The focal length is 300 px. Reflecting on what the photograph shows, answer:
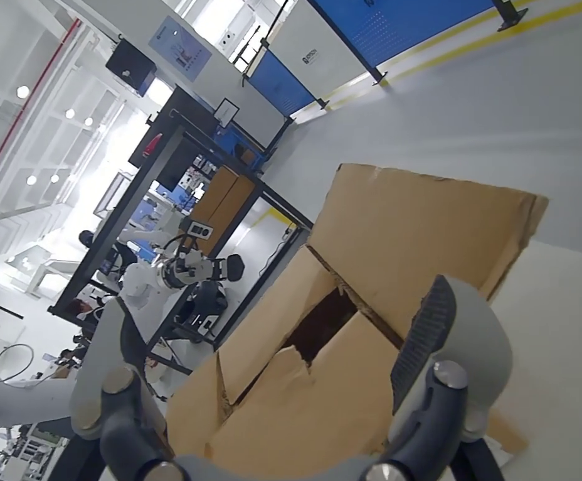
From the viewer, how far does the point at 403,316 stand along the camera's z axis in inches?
8.37

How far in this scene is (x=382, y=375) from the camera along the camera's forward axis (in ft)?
0.653

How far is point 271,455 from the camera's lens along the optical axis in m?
0.234

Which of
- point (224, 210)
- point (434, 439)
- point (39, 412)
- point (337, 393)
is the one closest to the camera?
point (434, 439)

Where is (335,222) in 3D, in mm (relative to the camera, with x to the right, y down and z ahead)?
(48, -17, 365)

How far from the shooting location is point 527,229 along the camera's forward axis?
0.156 meters

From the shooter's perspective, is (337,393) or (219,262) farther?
(219,262)

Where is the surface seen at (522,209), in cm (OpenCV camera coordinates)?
(12.2, -1.6, 16.0)

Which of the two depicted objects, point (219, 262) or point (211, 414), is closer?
point (211, 414)

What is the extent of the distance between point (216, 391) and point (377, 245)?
0.296 meters

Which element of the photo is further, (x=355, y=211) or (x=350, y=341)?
(x=355, y=211)

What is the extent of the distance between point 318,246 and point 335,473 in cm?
33.6

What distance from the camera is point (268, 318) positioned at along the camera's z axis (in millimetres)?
409

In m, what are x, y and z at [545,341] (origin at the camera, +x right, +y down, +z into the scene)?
(0.244, 0.096, 0.275)

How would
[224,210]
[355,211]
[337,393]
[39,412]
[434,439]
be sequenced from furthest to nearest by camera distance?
[224,210]
[39,412]
[355,211]
[337,393]
[434,439]

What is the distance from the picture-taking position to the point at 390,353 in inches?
8.04

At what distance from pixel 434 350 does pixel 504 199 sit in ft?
0.444

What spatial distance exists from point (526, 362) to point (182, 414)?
427mm

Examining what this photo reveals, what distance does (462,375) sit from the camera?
0.067 metres

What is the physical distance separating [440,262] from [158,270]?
595 mm

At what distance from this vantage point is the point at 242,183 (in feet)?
3.372

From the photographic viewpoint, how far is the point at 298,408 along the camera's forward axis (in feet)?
0.778

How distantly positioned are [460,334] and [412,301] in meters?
0.142
